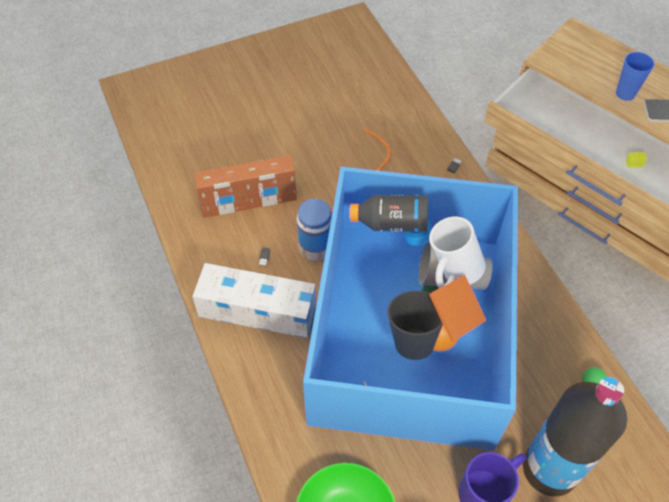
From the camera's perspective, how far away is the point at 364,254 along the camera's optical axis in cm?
141.2

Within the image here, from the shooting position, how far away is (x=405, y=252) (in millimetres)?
1415

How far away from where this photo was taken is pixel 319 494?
1161 mm

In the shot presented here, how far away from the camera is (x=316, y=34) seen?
174.3cm

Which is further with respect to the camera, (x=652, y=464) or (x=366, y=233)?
(x=366, y=233)

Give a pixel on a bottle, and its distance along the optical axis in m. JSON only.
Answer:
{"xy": [393, 212], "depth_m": 1.261}

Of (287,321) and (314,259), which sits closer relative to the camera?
(287,321)

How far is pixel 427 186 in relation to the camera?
4.298ft

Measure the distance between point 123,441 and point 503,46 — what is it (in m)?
1.80

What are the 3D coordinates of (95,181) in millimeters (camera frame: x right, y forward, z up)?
(-730, 2346, 214)

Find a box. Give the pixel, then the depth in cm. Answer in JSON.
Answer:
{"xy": [255, 300], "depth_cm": 127.9}

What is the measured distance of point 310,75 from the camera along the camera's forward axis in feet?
5.48

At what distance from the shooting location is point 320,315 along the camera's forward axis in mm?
1167

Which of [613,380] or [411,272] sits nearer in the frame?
[613,380]

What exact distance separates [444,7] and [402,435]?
198.8 cm

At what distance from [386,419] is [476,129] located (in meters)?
1.50

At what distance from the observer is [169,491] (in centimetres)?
182.9

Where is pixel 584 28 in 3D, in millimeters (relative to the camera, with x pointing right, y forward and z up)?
(685, 2097, 607)

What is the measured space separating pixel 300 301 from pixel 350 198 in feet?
0.71
